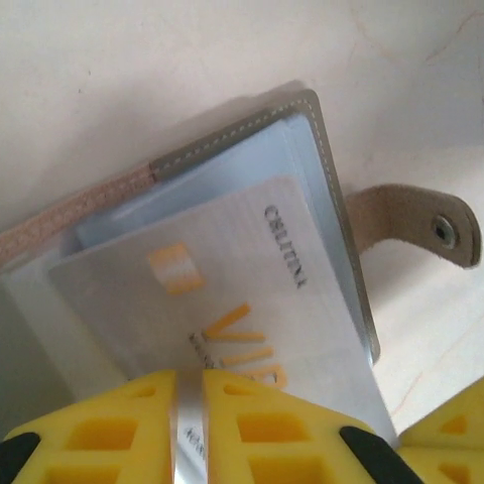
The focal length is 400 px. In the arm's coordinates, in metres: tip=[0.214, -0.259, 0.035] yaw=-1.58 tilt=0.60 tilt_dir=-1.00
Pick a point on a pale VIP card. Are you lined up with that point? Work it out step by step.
Pale VIP card: pixel (226, 284)
Spot straight below the gripper: (188, 387)
Gap right in the image ≈ 0.003 m
Gap up in the image ≈ 0.027 m
Image right, in the arm's axes = (cos(yaw), sin(yaw)) = (cos(-1.58), sin(-1.58)) = (-0.009, -1.000)
Image up, in the arm's axes = (-sin(yaw), cos(yaw)) = (1.000, -0.009)
Move = gap right * image right + gap up * image up = 0.003 * (-0.009, -1.000) + 0.027 * (1.000, -0.009) = (0.027, -0.003) m
Target = tip + move = (0.214, -0.259) + (0.027, -0.003) = (0.241, -0.262) m
Distance to move = sqrt(0.027^2 + (-0.003)^2) = 0.027 m
Lined up (within 0.02 m)? 0.027 >= 0.02, so no
